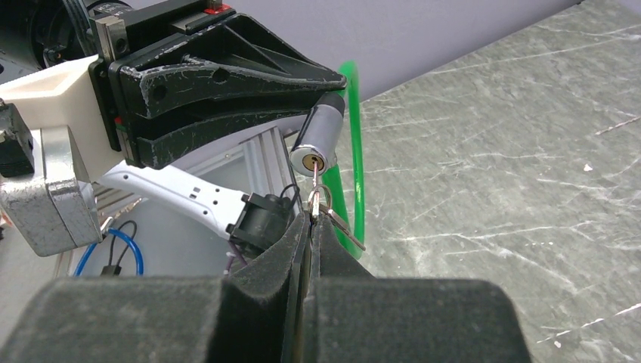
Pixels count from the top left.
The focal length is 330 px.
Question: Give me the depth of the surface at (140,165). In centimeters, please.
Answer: 18

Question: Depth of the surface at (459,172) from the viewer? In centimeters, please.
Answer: 55

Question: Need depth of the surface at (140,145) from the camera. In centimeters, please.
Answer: 17

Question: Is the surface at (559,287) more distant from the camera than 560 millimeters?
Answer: Nope.

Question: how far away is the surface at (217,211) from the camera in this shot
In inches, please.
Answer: 17

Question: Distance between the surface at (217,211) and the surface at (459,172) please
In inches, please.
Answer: 15

